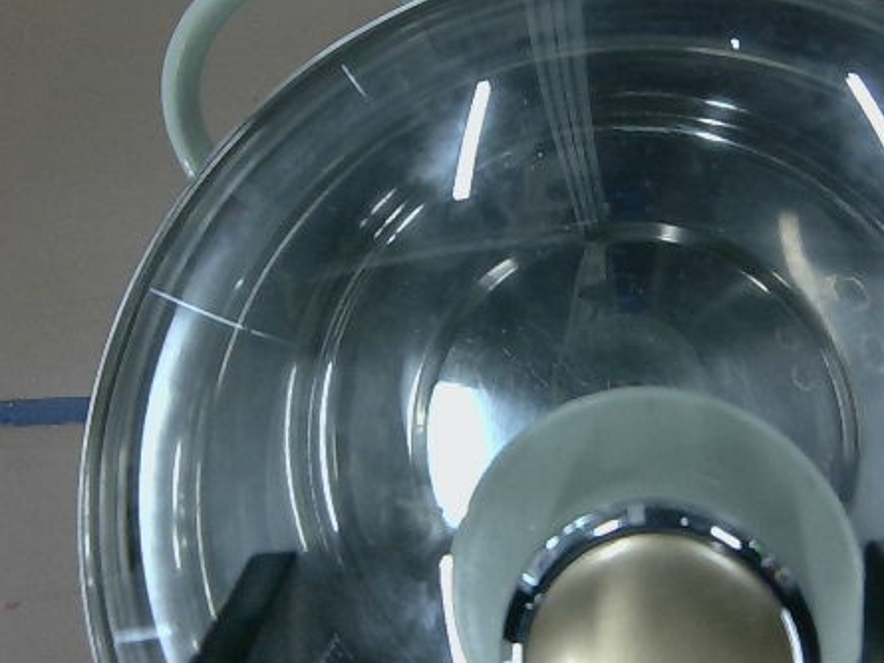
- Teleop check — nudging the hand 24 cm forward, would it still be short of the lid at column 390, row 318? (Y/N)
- N.
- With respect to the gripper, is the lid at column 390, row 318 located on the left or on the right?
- That's left.
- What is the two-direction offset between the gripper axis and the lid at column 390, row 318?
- The gripper should go 4.6 cm to the left and 2.2 cm up.
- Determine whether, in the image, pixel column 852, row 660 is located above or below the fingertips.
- Pixel column 852, row 660 appears below the fingertips in the image.
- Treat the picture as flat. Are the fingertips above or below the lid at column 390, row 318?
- The fingertips appear below the lid at column 390, row 318 in the picture.
